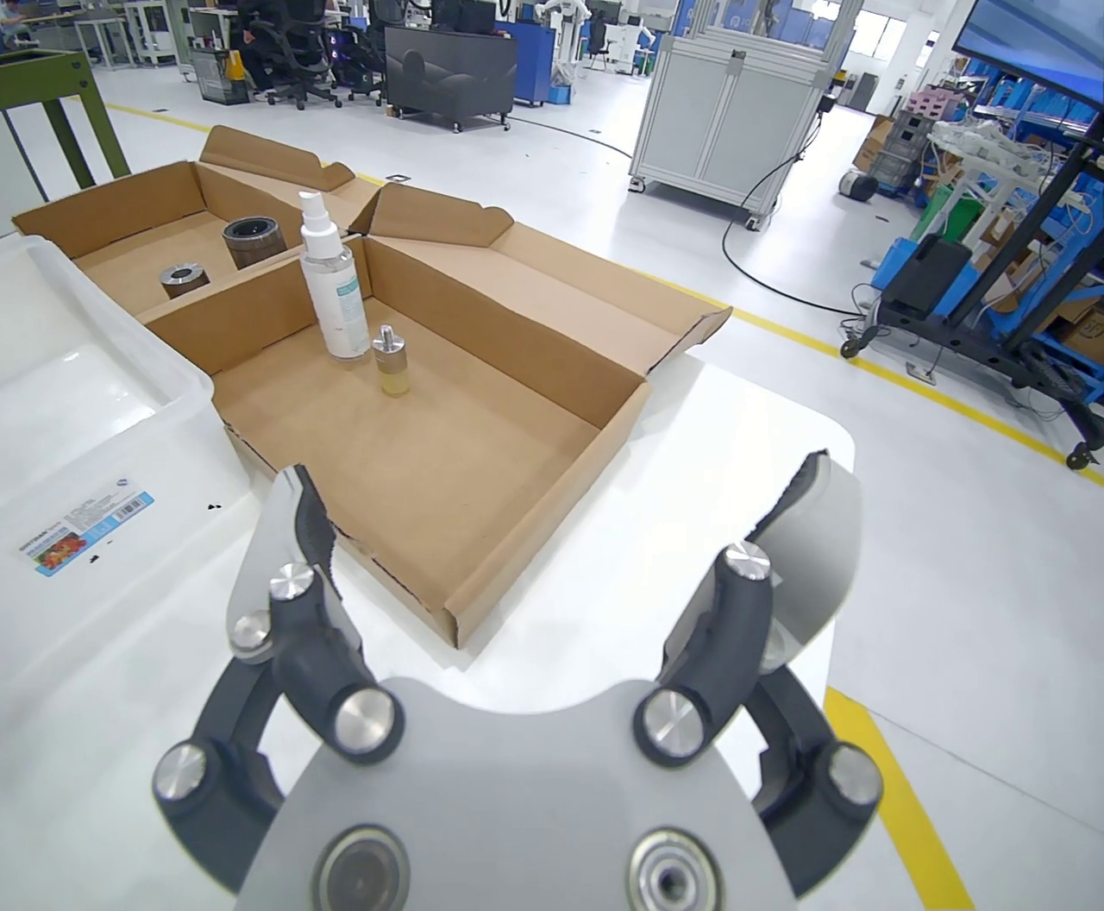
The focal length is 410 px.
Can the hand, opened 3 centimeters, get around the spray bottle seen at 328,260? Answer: no
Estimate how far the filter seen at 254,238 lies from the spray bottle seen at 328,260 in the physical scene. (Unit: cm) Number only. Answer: 13.1
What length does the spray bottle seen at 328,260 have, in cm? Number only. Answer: 14.0
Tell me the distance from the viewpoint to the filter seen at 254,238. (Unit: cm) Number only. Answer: 38.2
